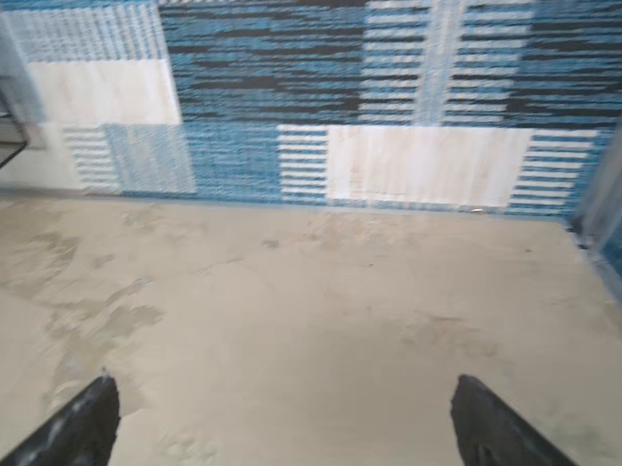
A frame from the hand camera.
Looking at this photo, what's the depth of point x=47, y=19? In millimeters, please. I'd say 400 mm.
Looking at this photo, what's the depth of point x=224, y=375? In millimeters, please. I'd say 323 mm.
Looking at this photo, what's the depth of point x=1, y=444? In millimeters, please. I'd say 278 mm.
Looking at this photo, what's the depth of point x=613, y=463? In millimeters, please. I'd say 282 mm.
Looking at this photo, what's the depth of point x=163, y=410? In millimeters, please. I'd say 299 mm.
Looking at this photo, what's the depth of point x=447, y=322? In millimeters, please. I'd say 365 mm.
